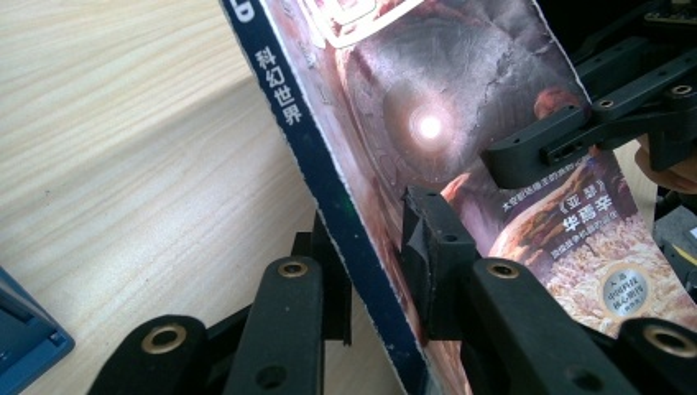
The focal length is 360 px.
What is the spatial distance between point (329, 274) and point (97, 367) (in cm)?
12.0

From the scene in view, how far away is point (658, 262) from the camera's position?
0.168 meters

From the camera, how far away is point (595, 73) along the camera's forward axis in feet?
0.558

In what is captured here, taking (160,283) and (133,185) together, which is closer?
(160,283)

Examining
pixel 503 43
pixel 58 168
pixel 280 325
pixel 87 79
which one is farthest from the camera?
pixel 87 79

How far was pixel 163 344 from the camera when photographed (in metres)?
0.057

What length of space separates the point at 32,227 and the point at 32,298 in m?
0.035

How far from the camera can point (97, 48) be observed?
0.774 feet

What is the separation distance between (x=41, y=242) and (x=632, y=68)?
0.942ft

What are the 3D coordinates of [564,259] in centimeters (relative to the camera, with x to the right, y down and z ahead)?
(10.1, 2.9, 16.6)

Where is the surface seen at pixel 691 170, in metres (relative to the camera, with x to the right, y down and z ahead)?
(0.173, -0.014, 0.178)

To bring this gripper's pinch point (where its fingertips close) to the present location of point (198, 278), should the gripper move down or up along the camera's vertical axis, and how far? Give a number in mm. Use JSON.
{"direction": "down", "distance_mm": 31}

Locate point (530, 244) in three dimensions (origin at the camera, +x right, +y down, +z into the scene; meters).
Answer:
(0.084, 0.022, 0.164)

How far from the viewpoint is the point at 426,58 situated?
0.155 m

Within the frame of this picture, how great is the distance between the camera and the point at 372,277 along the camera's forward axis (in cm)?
7.0

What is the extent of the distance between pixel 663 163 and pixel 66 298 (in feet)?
0.879

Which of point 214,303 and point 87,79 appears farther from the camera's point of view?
point 87,79

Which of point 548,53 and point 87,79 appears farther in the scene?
point 87,79

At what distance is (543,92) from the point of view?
161 millimetres

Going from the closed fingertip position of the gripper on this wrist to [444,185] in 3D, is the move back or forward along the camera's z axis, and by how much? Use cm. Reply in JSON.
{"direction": "forward", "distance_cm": 4.5}

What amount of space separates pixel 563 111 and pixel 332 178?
13.2 centimetres

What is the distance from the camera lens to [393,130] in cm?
15.3

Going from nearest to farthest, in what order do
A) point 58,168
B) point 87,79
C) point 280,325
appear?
point 280,325 → point 58,168 → point 87,79

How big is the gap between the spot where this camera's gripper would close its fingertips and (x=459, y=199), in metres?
0.062

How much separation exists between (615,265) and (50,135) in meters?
0.295

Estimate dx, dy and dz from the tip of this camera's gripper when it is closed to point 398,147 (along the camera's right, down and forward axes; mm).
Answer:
(12, -29, 40)

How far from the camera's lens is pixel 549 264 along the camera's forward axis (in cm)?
16.5
